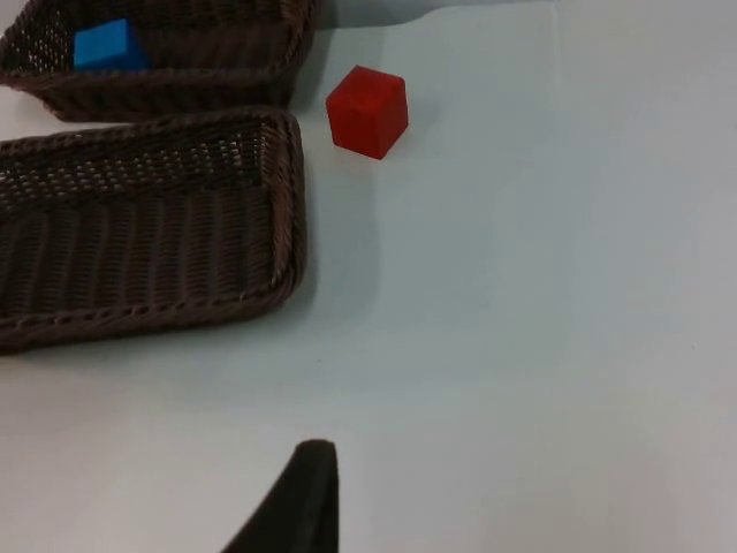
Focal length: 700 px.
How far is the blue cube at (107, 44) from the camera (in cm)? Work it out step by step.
Actual size ≈ 5.6 cm
Endpoints: (75, 44), (139, 44)
Apparent size = 139 - 75 = 64 px
Depth = focal length * actual size / apparent size = 700 * 5.6 / 64 = 61.2 cm
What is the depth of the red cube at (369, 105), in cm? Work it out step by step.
Actual size ≈ 6.6 cm
Endpoints: (354, 150), (381, 71)
Apparent size = sqrt((381 - 354)^2 + (150 - 71)^2) = 83 px
Depth = focal length * actual size / apparent size = 700 * 6.6 / 83 = 55.7 cm
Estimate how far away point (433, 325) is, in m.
0.48
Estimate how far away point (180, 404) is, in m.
0.47
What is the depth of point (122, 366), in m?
0.49
